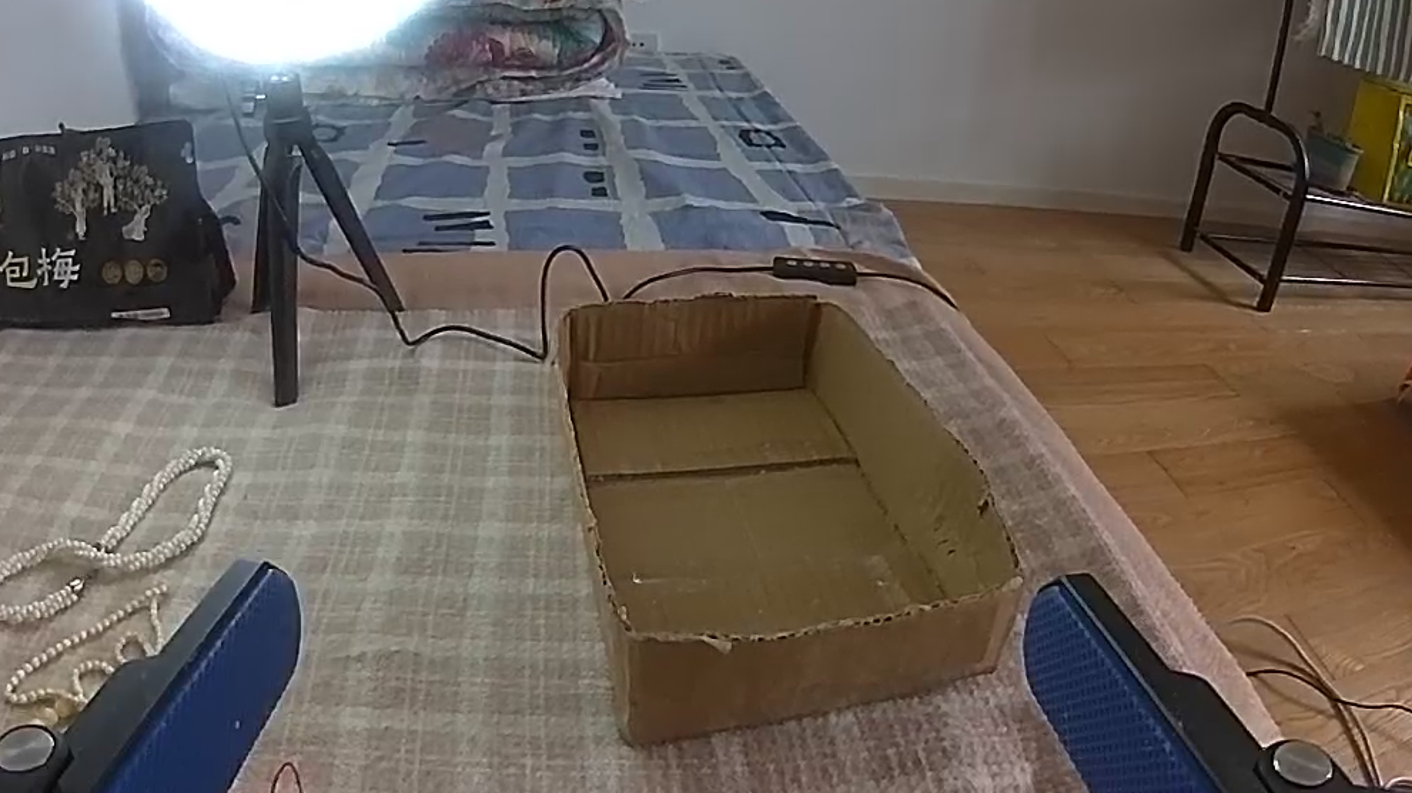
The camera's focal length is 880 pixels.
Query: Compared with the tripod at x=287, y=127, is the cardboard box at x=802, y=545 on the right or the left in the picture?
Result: Right.
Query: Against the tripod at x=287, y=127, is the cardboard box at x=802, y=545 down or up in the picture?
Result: Down.
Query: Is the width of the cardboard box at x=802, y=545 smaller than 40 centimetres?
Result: Yes.
